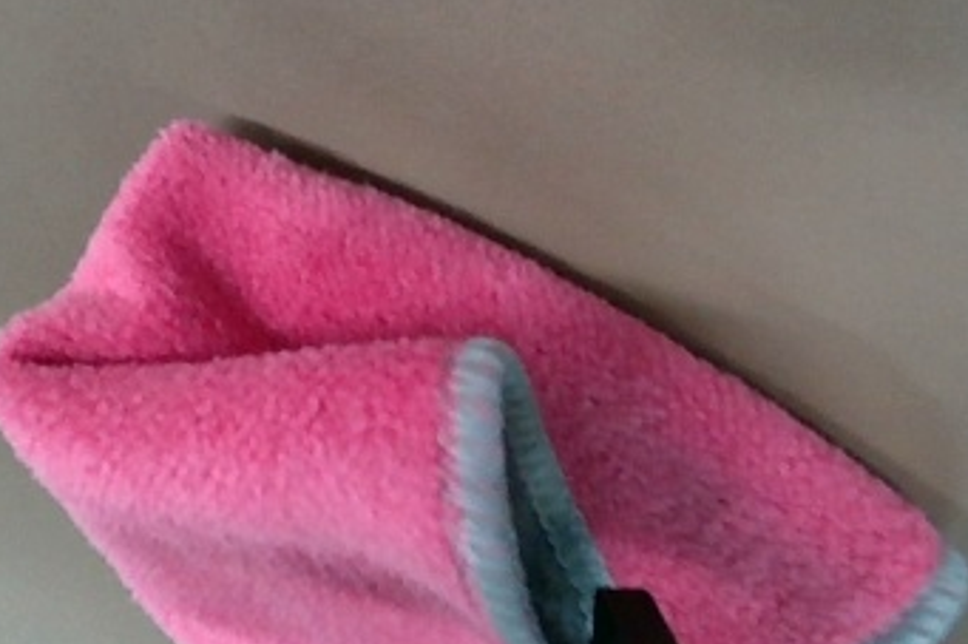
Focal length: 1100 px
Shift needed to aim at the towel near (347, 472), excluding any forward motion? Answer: 0.010 m right, then 0.032 m up
